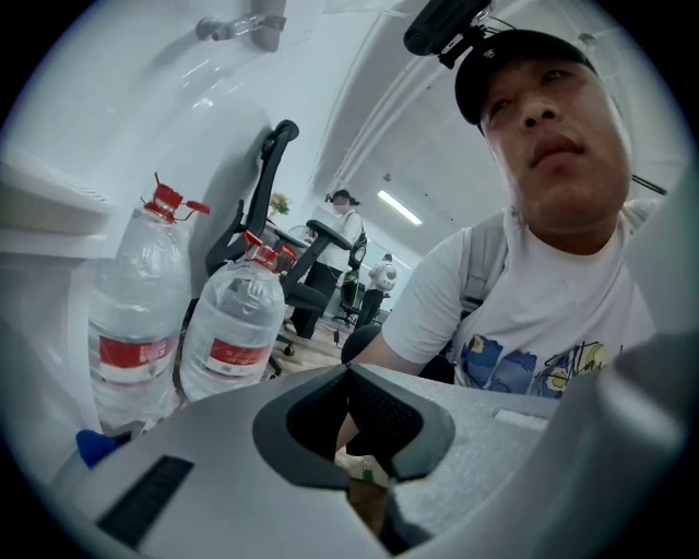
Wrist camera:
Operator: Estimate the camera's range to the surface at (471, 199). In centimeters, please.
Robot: 253.8 centimeters
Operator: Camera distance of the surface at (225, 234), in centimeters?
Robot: 61.9 centimeters
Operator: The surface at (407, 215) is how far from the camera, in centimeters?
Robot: 352.6 centimeters
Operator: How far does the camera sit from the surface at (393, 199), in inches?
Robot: 123.0 inches
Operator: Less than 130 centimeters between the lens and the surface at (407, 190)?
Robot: nope
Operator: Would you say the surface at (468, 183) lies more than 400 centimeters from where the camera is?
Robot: nope
